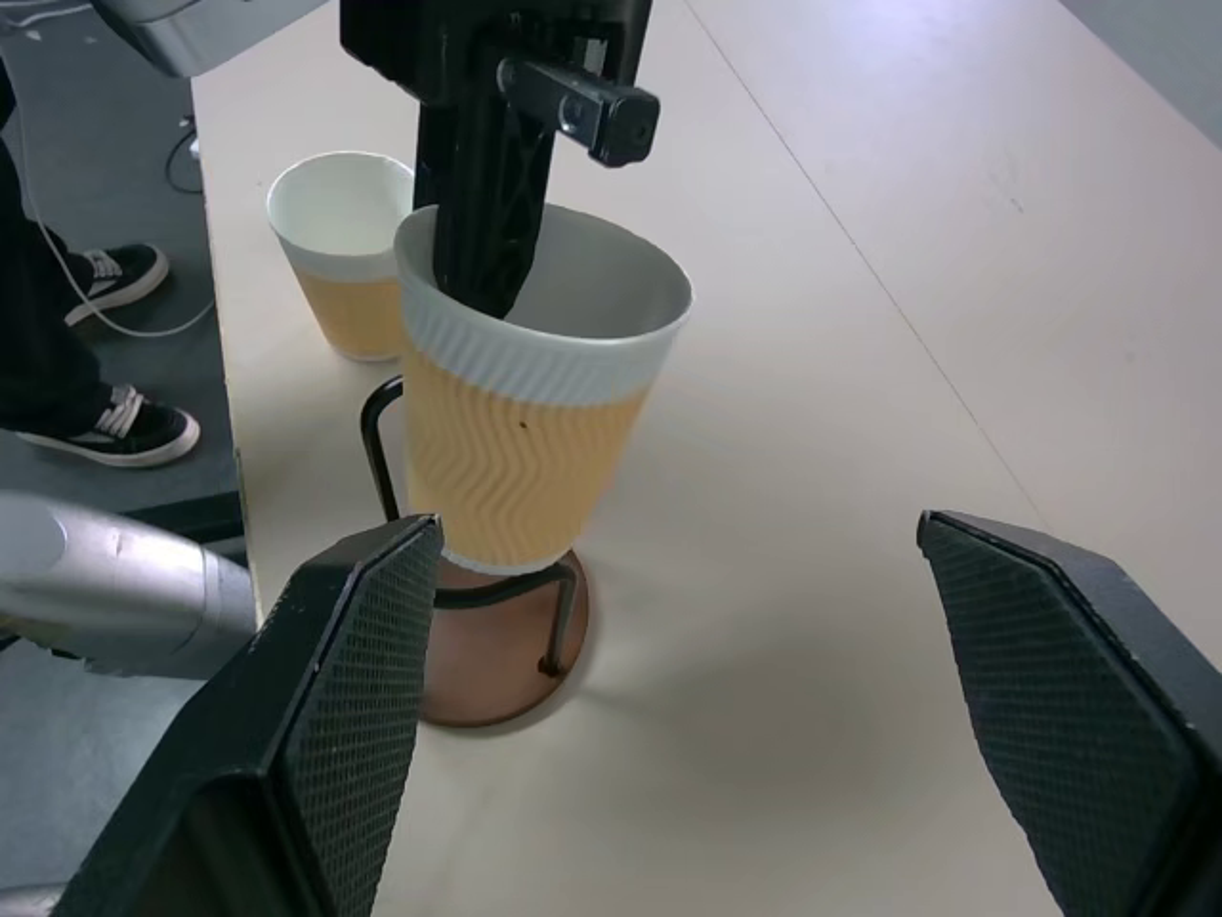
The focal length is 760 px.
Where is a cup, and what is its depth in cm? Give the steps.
Position in the image: (337, 205)
Opposite edges: (328, 342), (343, 151)
Size in the image = √((343 − 328)² + (342 − 151)²) = 192 px
Real size ≈ 9.6 cm
Distance from the camera = focal length × real size / size in the image = 760 × 9.6 / 192 = 38.0 cm
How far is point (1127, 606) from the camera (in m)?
0.070
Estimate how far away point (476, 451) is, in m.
0.188
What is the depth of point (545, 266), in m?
0.210
